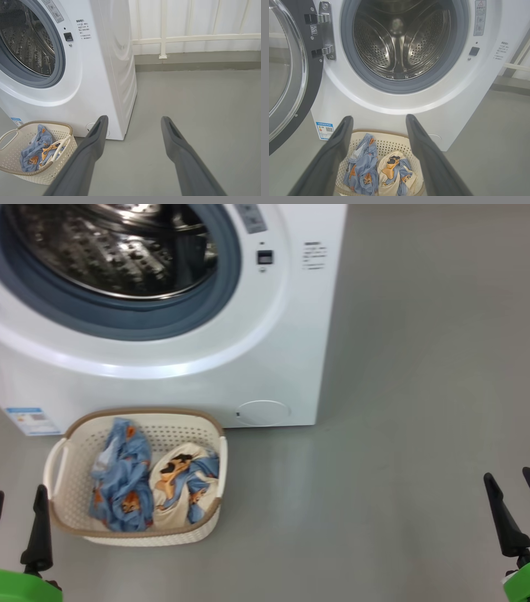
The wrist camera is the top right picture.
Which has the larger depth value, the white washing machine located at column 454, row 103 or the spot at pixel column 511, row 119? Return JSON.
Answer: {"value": "spot at pixel column 511, row 119"}
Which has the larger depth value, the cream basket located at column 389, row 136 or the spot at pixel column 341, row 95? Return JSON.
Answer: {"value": "cream basket located at column 389, row 136"}
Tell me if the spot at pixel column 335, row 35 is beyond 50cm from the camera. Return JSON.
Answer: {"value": false}
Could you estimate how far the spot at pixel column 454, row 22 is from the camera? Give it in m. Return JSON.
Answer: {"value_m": 0.338}
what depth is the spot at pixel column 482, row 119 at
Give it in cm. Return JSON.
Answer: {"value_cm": 91.0}
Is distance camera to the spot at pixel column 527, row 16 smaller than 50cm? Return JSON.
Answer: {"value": true}
